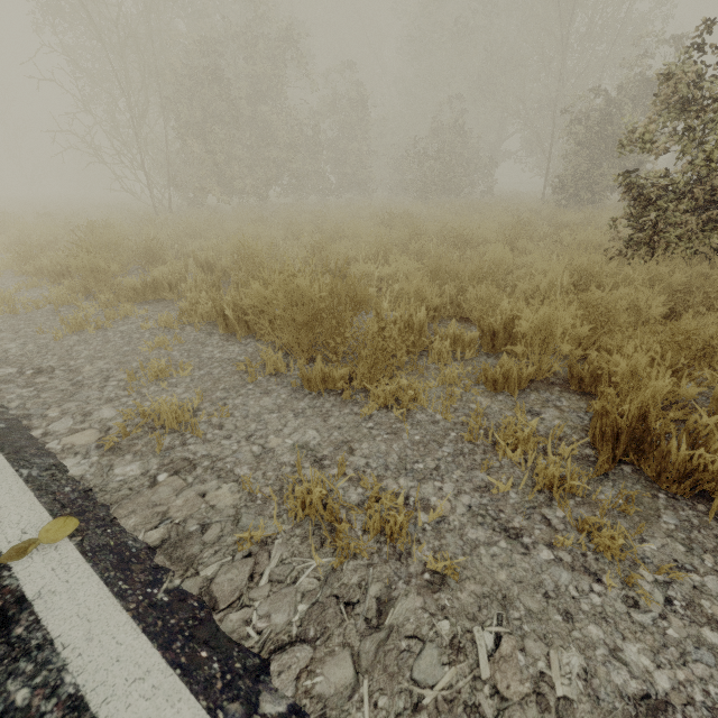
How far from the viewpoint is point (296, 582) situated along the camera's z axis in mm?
1343

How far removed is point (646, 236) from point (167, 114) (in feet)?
49.8

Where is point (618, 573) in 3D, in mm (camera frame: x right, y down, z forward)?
(995, 823, 1376)

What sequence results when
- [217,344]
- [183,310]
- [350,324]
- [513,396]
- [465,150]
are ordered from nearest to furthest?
[513,396], [350,324], [217,344], [183,310], [465,150]

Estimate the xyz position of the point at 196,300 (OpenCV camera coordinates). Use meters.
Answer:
(-1.81, -0.66, 4.02)

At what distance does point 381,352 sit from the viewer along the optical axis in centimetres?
248

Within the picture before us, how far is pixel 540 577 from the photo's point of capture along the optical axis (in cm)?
137

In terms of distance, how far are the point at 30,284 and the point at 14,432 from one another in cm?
460

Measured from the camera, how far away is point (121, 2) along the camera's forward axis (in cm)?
976

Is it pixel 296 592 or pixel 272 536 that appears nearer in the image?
pixel 296 592

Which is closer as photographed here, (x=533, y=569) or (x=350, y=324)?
(x=533, y=569)

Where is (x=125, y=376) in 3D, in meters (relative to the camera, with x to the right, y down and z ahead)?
(-1.85, 0.14, 2.85)

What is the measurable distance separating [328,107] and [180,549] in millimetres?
21342

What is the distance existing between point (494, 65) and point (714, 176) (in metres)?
20.0

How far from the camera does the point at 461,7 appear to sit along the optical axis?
2059 cm

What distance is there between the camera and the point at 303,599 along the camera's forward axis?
1287mm

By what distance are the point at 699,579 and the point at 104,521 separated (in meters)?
2.39

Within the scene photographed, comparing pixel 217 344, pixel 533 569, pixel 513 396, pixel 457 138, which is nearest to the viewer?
pixel 533 569

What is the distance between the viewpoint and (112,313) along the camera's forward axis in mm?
4008

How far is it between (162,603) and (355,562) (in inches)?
27.0

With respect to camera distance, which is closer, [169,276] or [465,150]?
[169,276]

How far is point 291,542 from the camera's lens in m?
1.51
